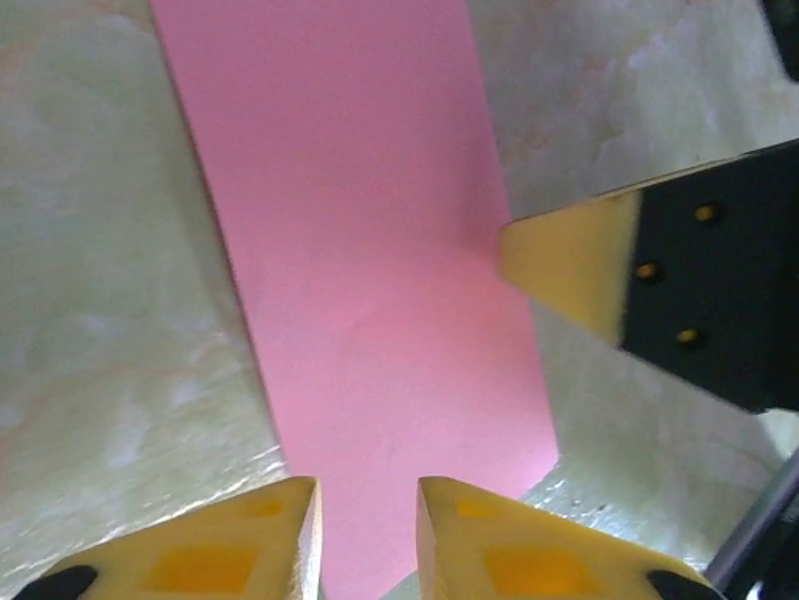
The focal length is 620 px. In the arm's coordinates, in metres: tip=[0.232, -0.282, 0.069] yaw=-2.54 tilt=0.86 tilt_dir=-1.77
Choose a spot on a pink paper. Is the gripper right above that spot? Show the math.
Pink paper: pixel (314, 21)
Where the gripper would land: (208, 414)
Gap right in the image ~ 0.024 m
Gap up in the image ~ 0.097 m
Image right, in the arm's axes = (cos(yaw), sin(yaw)) = (cos(-2.54), sin(-2.54)) = (-0.824, -0.566)
Image up, in the arm's axes = (-sin(yaw), cos(yaw)) = (0.566, -0.824)
Move = gap right * image right + gap up * image up = 0.024 * (-0.824, -0.566) + 0.097 * (0.566, -0.824) = (0.035, -0.094) m
Goal = tip + move = (0.232, -0.282) + (0.035, -0.094) = (0.267, -0.376) m
Length of the move = sqrt(0.035**2 + (-0.094)**2) = 0.100 m
Lined up (within 0.02 m)? 0.100 >= 0.02, so no
